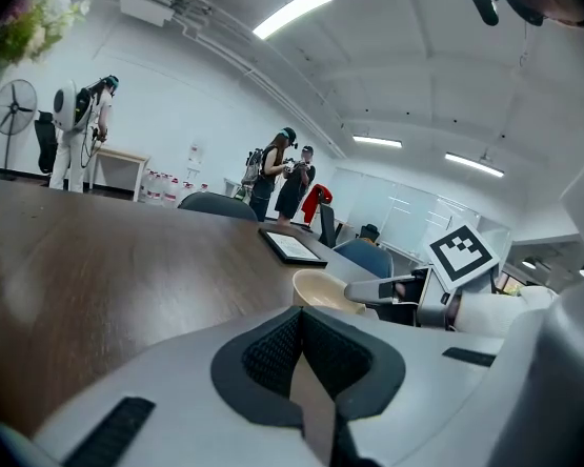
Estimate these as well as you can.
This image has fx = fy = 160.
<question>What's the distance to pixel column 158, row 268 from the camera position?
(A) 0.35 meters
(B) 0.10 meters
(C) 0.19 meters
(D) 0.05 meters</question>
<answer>C</answer>
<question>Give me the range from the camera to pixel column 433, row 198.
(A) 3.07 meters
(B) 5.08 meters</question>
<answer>A</answer>
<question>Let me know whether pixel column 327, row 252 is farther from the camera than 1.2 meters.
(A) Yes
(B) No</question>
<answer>B</answer>
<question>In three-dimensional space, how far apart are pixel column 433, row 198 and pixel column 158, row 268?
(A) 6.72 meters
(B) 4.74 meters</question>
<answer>B</answer>
